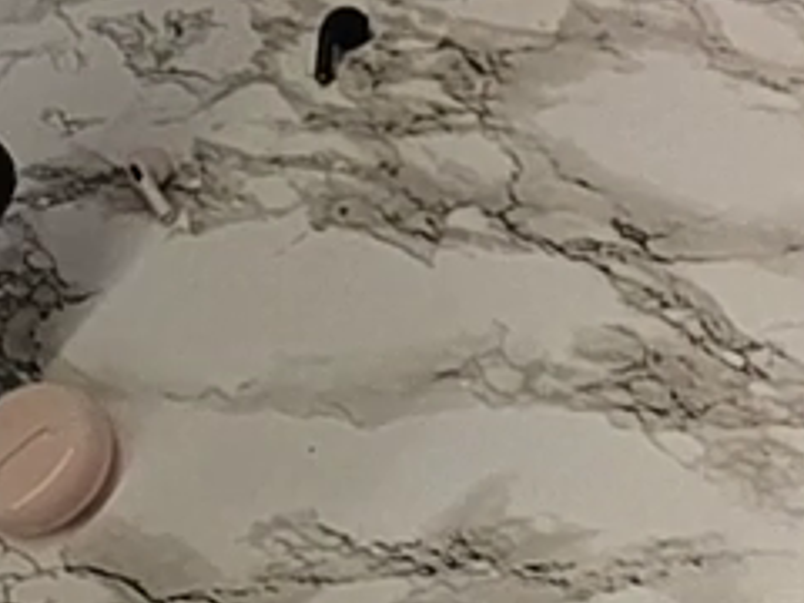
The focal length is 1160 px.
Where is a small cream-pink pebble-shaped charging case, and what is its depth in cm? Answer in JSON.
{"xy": [38, 463], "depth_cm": 33.1}
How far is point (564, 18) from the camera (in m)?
0.393
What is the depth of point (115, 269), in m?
0.401
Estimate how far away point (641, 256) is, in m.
0.318
